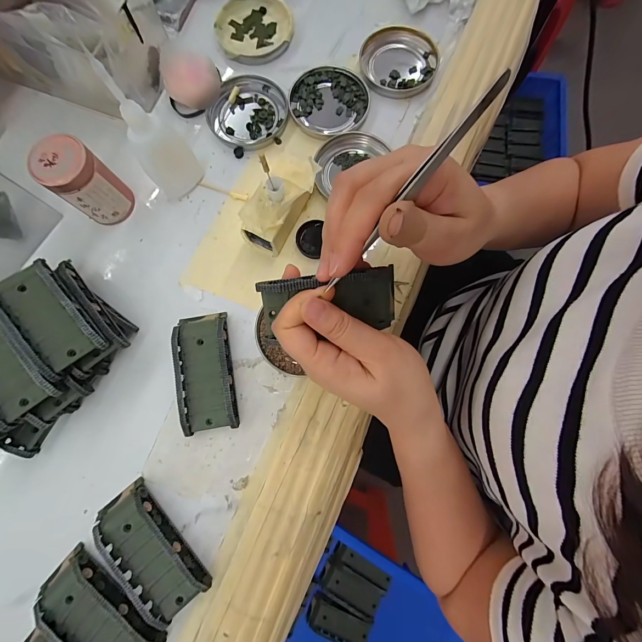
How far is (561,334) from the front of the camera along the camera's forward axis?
0.205m

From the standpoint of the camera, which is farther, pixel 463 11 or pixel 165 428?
pixel 463 11

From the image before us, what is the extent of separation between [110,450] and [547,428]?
12.80 inches

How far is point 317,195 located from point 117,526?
0.322 m

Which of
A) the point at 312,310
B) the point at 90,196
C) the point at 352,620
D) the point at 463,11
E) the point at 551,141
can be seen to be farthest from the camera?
the point at 551,141

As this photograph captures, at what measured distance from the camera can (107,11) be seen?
1.021 feet

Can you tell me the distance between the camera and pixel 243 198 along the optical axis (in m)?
0.298

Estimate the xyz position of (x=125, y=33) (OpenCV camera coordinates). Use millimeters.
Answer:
(-165, -243, 263)

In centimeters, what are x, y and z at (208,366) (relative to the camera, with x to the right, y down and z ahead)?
(-9.4, 3.8, 26.0)

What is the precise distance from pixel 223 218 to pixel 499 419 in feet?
0.926

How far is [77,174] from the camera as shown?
0.236 meters

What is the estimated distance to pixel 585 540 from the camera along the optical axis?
151mm

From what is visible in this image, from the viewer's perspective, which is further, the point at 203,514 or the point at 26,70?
the point at 26,70

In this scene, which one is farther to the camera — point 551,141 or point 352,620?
point 551,141

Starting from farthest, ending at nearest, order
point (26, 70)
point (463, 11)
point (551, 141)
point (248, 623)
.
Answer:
point (551, 141) → point (463, 11) → point (26, 70) → point (248, 623)

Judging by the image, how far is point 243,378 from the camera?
27.0 cm

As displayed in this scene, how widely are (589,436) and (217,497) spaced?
0.845ft

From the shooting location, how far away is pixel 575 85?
128.8 cm

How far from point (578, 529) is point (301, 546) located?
0.183m

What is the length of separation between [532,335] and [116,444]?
0.339 meters

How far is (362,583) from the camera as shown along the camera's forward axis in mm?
491

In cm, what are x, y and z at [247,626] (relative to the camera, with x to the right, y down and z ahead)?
(-5.4, 22.7, 23.0)

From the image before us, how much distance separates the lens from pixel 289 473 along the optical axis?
24.9 cm
